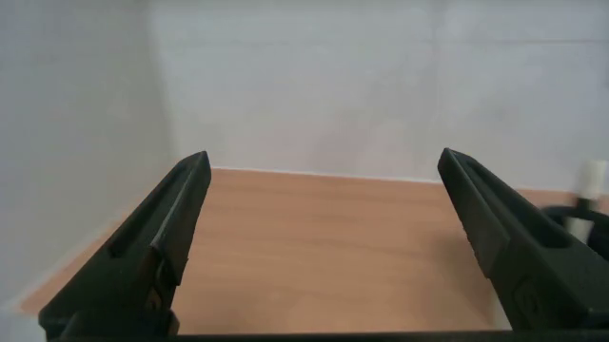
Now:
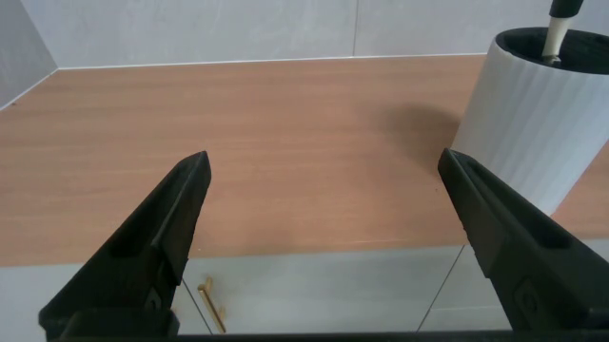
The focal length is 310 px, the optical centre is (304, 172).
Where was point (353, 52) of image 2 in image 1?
[415, 175]
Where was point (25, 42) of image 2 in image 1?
[165, 145]
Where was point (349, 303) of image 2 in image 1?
out of view
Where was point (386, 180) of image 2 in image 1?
[434, 310]
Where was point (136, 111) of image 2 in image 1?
[233, 209]
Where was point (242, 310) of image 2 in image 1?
out of view
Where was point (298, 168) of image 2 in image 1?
[358, 285]
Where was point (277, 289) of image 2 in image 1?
out of view
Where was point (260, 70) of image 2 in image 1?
[333, 183]
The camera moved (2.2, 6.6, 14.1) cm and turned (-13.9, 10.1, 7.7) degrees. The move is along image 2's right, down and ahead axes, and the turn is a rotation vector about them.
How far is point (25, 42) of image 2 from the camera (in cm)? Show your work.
Same point in image 1: (165, 145)
Lens distortion: too large to triangulate
Depth: about 71.2 cm
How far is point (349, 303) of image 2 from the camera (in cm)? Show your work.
Same point in image 1: out of view, so can't triangulate
Depth: about 52.2 cm
